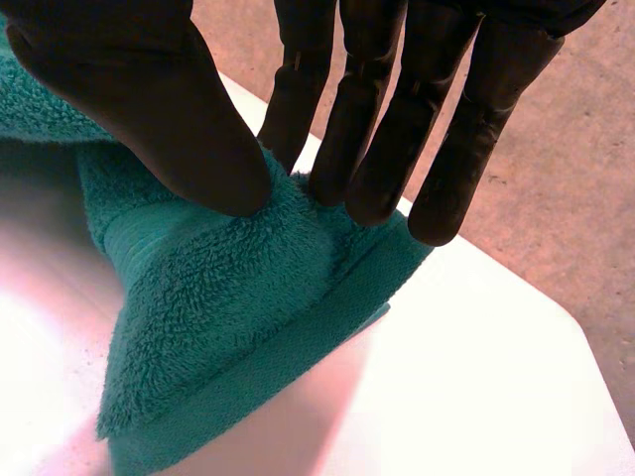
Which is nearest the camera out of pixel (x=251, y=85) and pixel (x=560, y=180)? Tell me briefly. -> For pixel (x=251, y=85) versus pixel (x=560, y=180), closer to the camera is pixel (x=560, y=180).
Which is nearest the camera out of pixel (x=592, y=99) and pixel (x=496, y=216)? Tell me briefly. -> For pixel (x=592, y=99) versus pixel (x=496, y=216), closer to the camera is pixel (x=592, y=99).
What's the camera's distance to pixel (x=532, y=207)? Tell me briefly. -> Pixel (x=532, y=207) lies at roughly 608 mm from the camera.
